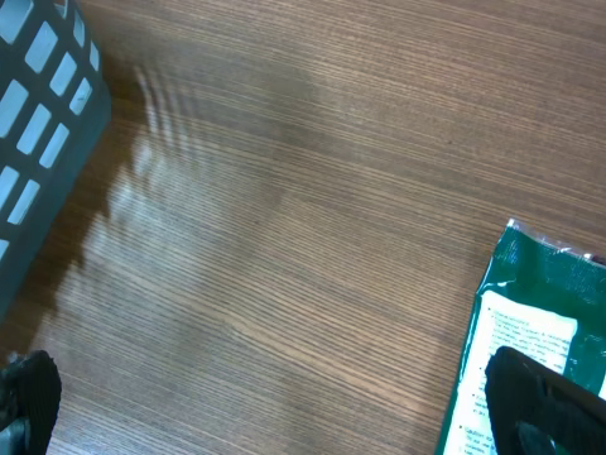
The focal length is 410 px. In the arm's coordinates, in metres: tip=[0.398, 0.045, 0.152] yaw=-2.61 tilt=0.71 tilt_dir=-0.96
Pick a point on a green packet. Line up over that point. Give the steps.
Green packet: at (568, 307)
Spot straight below the gripper: (289, 350)
Gap right in the image ~ 0.162 m
Gap up in the image ~ 0.025 m
Image right, in the arm's axes = (cos(yaw), sin(yaw)) = (cos(-2.61), sin(-2.61)) = (-0.862, -0.507)
Image up, in the arm's axes = (-sin(yaw), cos(yaw)) = (0.507, -0.862)
Move = gap right * image right + gap up * image up = 0.162 * (-0.862, -0.507) + 0.025 * (0.507, -0.862) = (-0.127, -0.104) m
New position = tip + move = (0.398, 0.045) + (-0.127, -0.104) = (0.271, -0.059) m
Distance to move = sqrt((-0.127)**2 + (-0.104)**2) = 0.164 m
Lined up before moving (within 0.02 m)? 0.164 >= 0.02, so no
